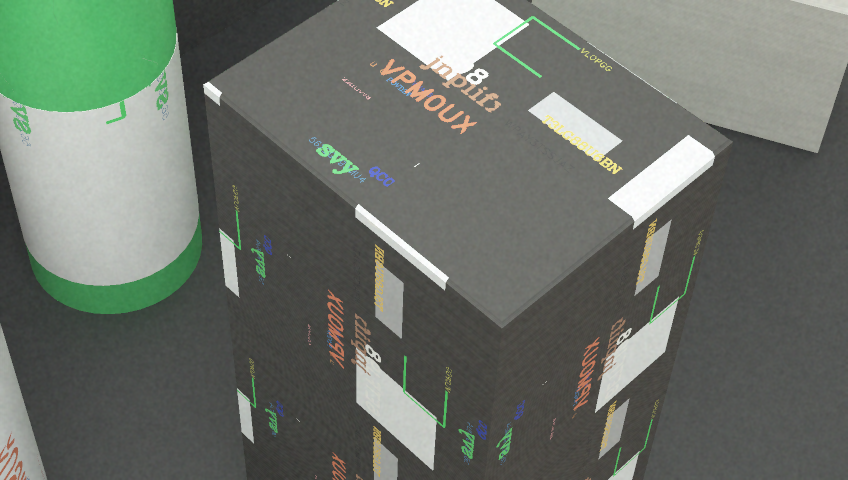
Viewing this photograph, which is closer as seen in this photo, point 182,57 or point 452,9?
point 452,9

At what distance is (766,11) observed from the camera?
0.518 m

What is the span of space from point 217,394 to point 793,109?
21.9 cm

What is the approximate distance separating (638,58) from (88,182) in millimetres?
202

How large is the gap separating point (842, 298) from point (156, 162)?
22.5 centimetres

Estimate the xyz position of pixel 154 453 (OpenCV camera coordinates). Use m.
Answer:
(-0.080, 0.064, 0.474)

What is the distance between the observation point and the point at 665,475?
47.4 centimetres

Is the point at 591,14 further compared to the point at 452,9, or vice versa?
the point at 591,14

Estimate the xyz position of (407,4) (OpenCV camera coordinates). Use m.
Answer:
(-0.004, -0.052, 0.348)

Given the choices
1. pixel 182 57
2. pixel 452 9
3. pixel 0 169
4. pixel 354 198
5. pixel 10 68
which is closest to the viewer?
pixel 354 198

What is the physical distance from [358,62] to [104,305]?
0.642 feet

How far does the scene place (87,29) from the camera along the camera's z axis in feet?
1.372

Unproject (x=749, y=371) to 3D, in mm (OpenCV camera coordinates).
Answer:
(102, 41, 499)

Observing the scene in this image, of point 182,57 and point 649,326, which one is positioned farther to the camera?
point 182,57

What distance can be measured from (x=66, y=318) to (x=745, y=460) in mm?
216

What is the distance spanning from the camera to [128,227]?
0.475 meters

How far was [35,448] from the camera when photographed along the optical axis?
0.430m

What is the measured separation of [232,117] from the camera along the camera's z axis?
0.330 m

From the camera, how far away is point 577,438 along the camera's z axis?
0.367 metres

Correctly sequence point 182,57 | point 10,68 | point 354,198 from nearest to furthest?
1. point 354,198
2. point 10,68
3. point 182,57

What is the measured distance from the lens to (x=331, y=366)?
365mm

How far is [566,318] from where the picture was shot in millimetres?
316

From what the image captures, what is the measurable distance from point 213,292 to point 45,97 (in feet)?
0.346
